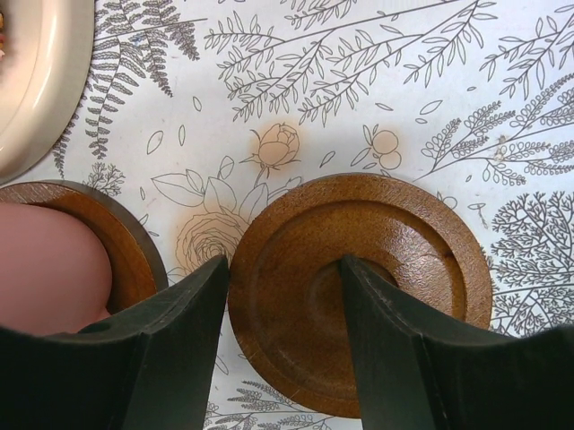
distance the spot at pixel (x=549, y=32) and the spot at pixel (x=529, y=319)
Options: 6.3 cm | 11.4 cm

11.4 cm

Guess how far the spot at pixel (x=529, y=319) is from the lens.
Options: 14.9 cm | 8.4 cm

14.9 cm

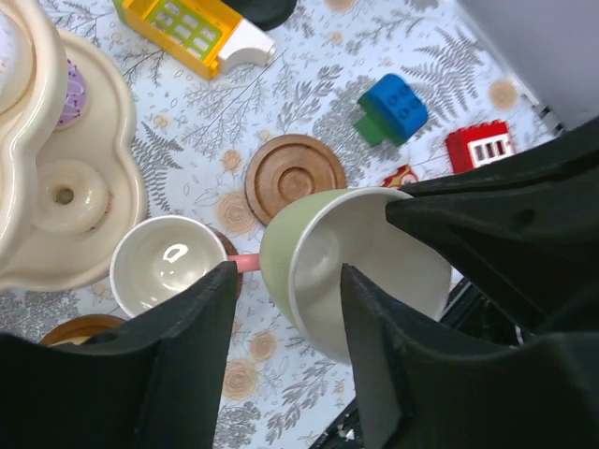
distance the spot at pixel (x=393, y=426) and the spot at pixel (x=451, y=182)
Options: 4.8 cm | 10.3 cm

10.3 cm

Guess how far the spot at pixel (x=234, y=433) is from the lens.
Options: 9.4 cm | 37.2 cm | 74.0 cm | 18.7 cm

37.2 cm

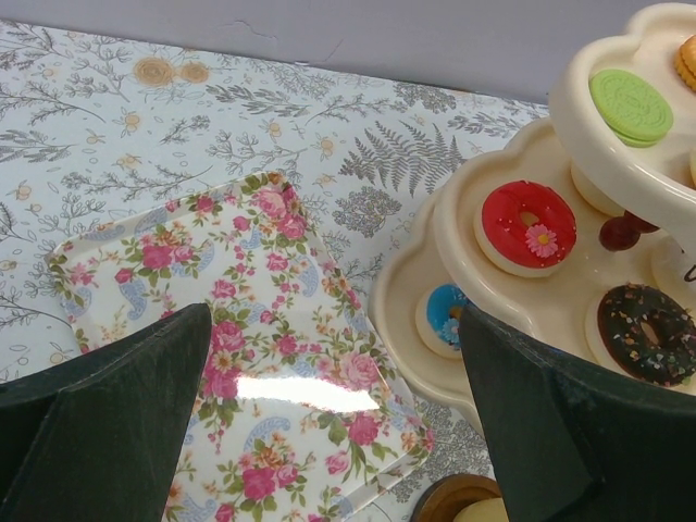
distance the spot at pixel (x=381, y=395) and the spot at pixel (x=194, y=203)
Options: 47.3 cm | 23.8 cm | 186.6 cm | 93.9 cm

23.8 cm

Guess how far the spot at pixel (x=378, y=361) is from the lens.
Options: 23.4 cm | 37.6 cm | 14.6 cm

37.6 cm

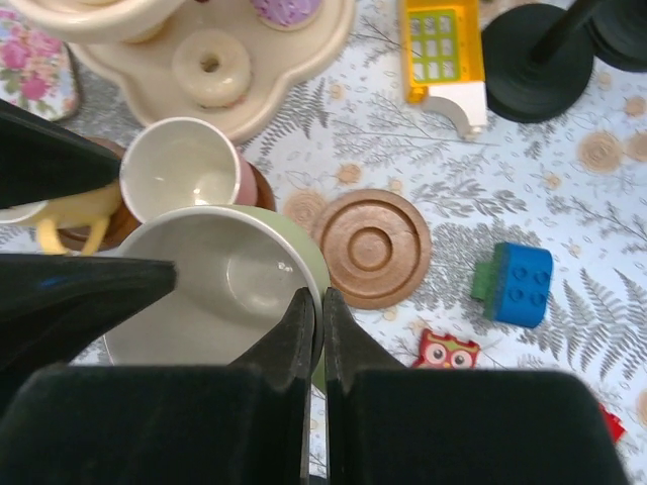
distance the spot at pixel (x=147, y=80) and the spot at pixel (x=238, y=225)
Options: 27.9 cm | 13.0 cm | 2.8 cm | 6.0 cm

27.9 cm

Guess how far the spot at pixel (x=147, y=80) is from the lens.
Options: 63.3 cm | 175.5 cm | 105.4 cm | 38.0 cm

38.0 cm

